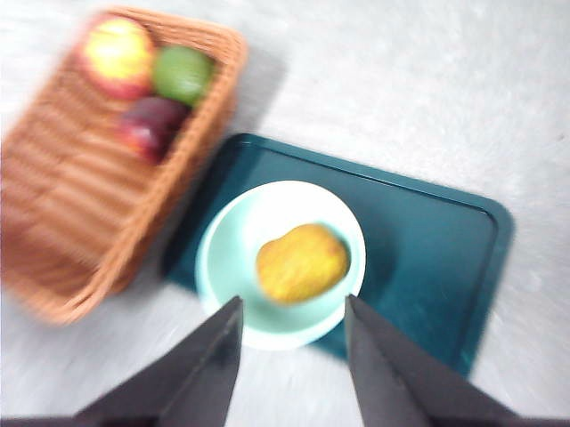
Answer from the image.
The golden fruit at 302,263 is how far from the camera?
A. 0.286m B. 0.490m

A. 0.286m

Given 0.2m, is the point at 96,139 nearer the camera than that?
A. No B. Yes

A. No

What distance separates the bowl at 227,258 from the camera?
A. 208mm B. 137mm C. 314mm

C. 314mm

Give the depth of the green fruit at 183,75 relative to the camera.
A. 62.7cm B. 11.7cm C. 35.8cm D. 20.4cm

C. 35.8cm

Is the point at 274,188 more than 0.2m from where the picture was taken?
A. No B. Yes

B. Yes

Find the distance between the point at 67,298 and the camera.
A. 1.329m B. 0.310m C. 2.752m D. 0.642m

B. 0.310m

